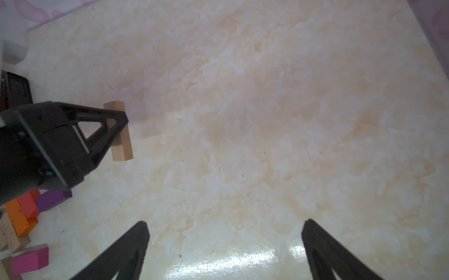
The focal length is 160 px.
side offset the plain wood block near (120, 147): Left 141 mm
range to the plain wood block near (120, 147): 216 mm
